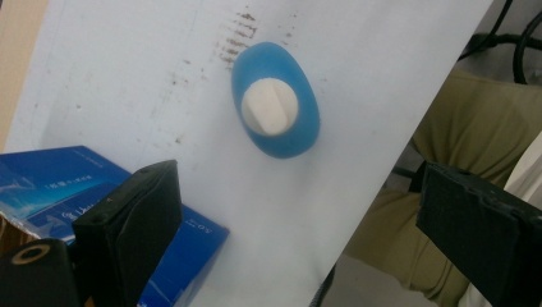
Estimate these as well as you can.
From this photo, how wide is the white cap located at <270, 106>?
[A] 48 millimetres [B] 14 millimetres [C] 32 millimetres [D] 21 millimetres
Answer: C
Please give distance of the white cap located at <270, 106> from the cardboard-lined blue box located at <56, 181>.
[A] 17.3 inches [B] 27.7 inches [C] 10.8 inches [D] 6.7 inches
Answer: C
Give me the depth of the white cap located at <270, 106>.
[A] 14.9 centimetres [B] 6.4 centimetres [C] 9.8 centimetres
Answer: A
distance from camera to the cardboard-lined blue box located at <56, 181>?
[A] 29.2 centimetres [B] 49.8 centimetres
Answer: A
